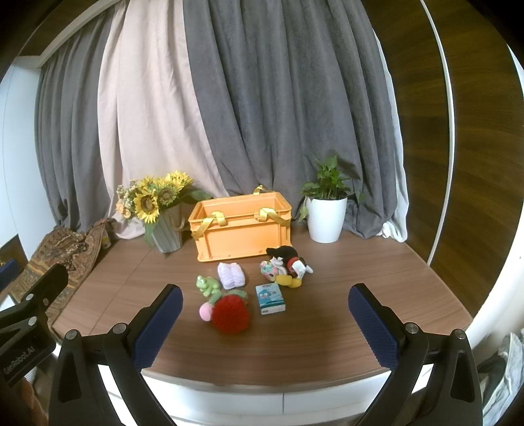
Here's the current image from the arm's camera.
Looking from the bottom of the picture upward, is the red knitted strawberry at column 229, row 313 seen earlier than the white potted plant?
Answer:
Yes
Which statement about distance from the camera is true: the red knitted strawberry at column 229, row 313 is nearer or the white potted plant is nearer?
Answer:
The red knitted strawberry is nearer
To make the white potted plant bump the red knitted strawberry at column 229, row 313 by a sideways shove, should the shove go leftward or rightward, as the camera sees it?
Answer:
Leftward
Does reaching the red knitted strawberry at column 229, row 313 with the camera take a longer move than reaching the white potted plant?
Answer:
No
